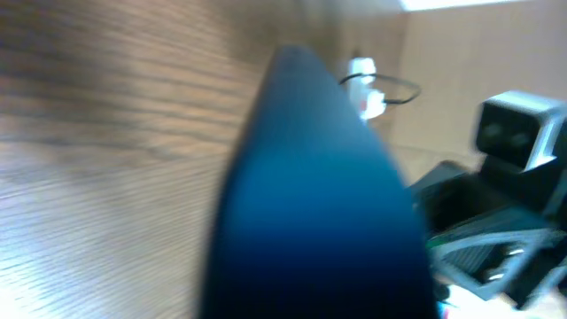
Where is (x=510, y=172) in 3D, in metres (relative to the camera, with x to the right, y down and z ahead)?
(0.154, 0.009, 0.195)

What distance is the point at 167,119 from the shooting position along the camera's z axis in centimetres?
22.7

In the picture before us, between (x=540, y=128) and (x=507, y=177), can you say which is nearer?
(x=540, y=128)

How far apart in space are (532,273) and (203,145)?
0.855 feet

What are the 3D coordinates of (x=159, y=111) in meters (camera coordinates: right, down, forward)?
(-0.097, -0.037, 0.219)

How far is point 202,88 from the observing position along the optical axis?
251 mm

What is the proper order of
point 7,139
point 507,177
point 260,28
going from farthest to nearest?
point 260,28, point 507,177, point 7,139

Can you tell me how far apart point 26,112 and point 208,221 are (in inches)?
6.71

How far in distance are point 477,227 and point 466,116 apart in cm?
75.2

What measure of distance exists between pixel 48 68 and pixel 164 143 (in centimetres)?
8.7

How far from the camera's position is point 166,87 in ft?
0.723

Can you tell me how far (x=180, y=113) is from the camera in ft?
0.773

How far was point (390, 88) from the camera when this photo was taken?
2.668 ft

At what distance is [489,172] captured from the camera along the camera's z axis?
20.9 cm

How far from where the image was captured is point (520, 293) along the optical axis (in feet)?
0.604

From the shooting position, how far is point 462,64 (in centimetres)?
78.4

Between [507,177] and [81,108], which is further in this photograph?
[507,177]
